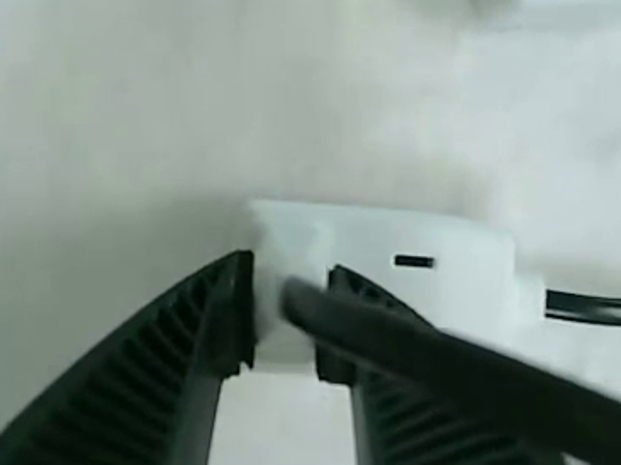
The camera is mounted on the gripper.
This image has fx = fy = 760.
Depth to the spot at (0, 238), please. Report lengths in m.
0.142 m
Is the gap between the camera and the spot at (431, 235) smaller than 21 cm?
yes
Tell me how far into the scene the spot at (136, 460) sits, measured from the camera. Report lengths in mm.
90 mm
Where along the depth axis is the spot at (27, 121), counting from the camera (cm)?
14.2 cm
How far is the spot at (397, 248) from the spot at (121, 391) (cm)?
5.4 cm
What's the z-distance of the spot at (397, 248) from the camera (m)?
0.132 m
